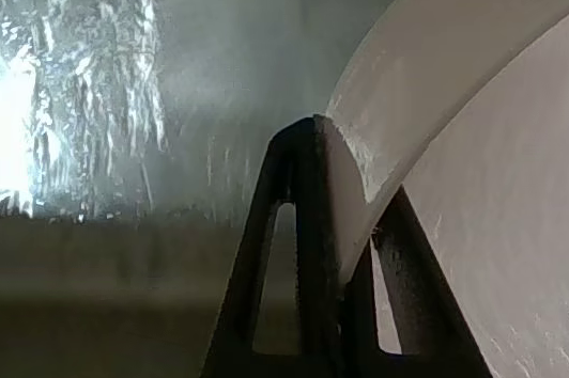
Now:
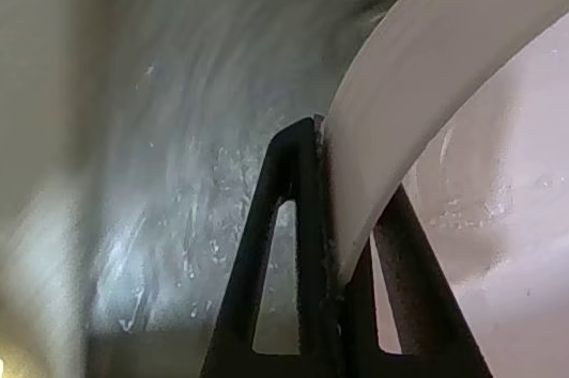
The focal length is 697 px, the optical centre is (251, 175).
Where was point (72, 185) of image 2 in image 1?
out of view
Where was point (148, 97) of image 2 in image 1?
out of view
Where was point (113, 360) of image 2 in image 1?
out of view
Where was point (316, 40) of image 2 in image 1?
out of view
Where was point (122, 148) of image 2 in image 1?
out of view
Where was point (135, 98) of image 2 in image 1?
out of view
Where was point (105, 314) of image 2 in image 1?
out of view
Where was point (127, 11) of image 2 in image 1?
out of view
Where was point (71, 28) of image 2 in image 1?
out of view
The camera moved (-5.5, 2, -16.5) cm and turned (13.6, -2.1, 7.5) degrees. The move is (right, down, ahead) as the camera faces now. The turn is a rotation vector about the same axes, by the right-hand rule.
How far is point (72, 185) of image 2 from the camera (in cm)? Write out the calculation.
Match in image 1: out of view, so can't triangulate
Depth ≈ 51.4 cm
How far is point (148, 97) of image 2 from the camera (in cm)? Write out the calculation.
Match in image 1: out of view, so can't triangulate
Depth ≈ 53.1 cm
